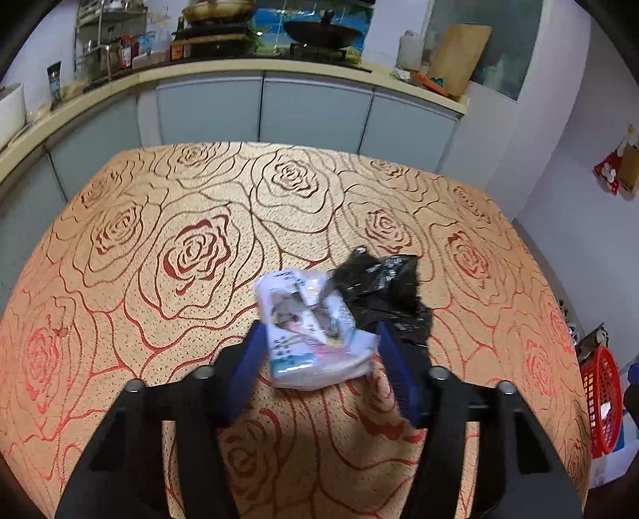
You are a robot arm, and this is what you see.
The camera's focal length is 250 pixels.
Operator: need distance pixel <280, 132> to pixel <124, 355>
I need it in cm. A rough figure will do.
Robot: 80 cm.
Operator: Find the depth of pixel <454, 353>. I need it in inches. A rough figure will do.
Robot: 6 in.
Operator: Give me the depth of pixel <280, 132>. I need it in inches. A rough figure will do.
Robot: 29 in.
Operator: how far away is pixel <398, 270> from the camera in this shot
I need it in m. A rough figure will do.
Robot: 0.14 m.
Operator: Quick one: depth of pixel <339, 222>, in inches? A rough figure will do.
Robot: 9 in.
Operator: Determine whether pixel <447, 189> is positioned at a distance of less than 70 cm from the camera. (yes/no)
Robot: Yes.
